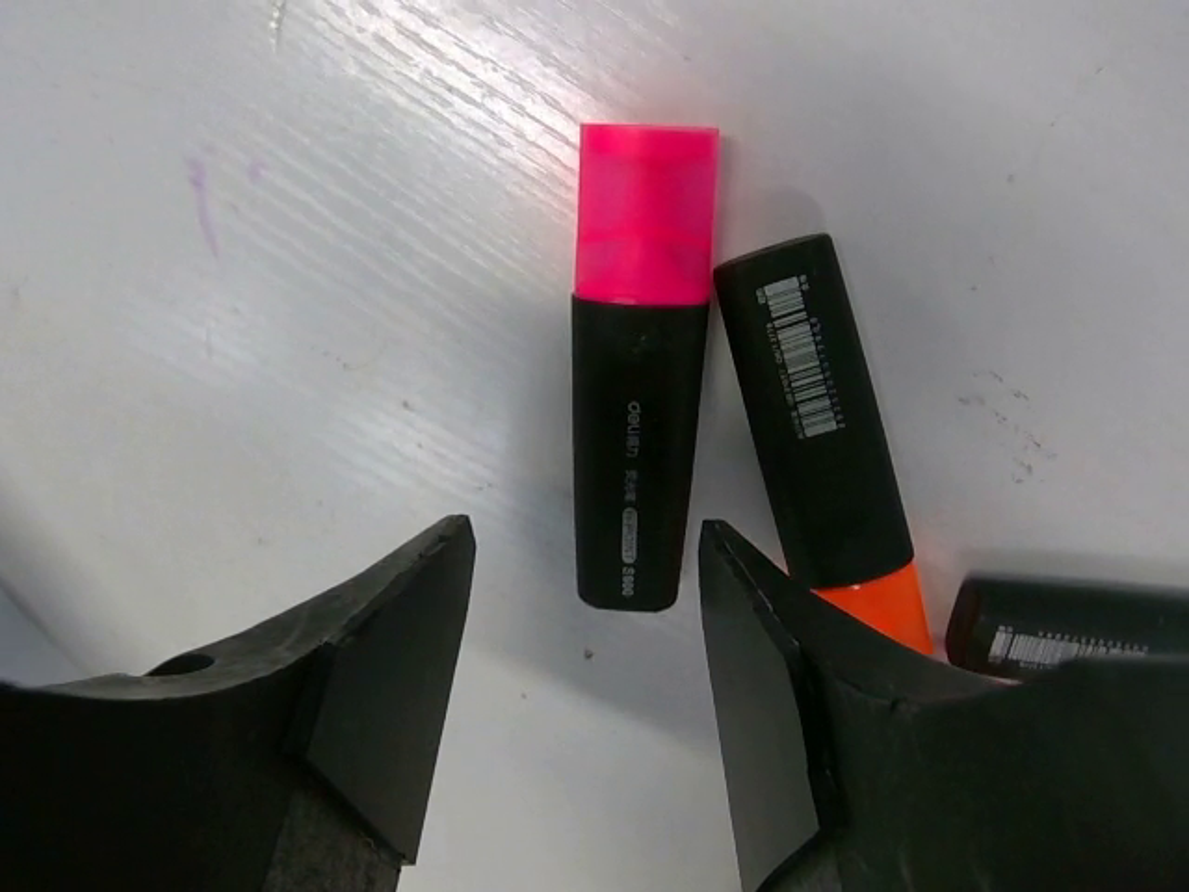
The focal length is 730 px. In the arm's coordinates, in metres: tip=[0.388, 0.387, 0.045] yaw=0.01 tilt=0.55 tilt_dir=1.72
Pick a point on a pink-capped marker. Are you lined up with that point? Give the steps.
Pink-capped marker: pixel (640, 428)
Spot straight below the gripper: (589, 511)
Offset right in the picture ~ 0.011 m
Offset up in the picture ~ 0.021 m
Picture right, in the arm's axes = (cos(yaw), sin(yaw)) = (cos(0.01), sin(0.01)) = (1.000, 0.010)
Picture up, in the arm's axes = (-sin(yaw), cos(yaw)) = (-0.010, 1.000)
Move = offset right * picture right + offset up * picture up = 0.011 * (1.000, 0.010) + 0.021 * (-0.010, 1.000) = (0.011, 0.021) m
Goal = tip + move = (0.388, 0.387) + (0.011, 0.021) = (0.399, 0.408) m
Distance to move = sqrt(0.011**2 + 0.021**2) = 0.024 m
Lined up (within 0.02 m)? 0.024 >= 0.02, so no
